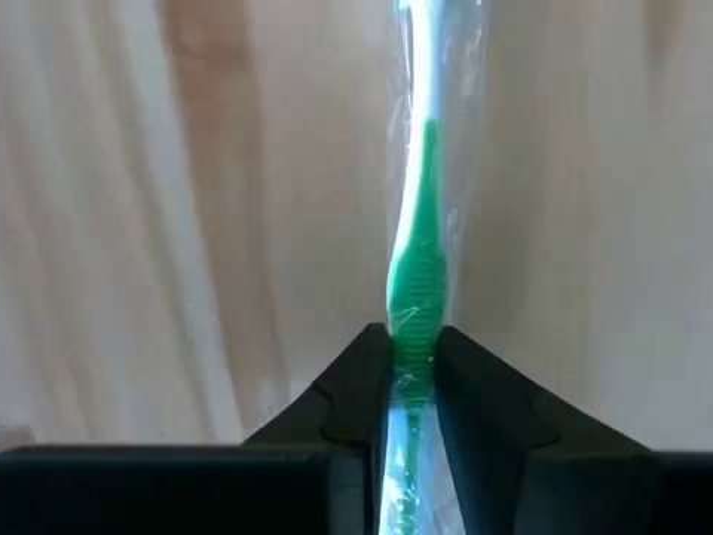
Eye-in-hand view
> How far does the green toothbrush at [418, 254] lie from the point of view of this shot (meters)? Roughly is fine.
0.10 m, roughly.
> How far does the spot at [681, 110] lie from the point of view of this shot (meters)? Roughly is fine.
0.11 m, roughly.
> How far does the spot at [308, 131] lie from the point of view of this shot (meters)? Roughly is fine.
0.10 m, roughly.
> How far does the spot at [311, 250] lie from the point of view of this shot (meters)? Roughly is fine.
0.10 m, roughly.
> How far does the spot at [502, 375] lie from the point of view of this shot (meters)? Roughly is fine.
0.08 m, roughly.
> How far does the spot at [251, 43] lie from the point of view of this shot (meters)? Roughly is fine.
0.09 m, roughly.
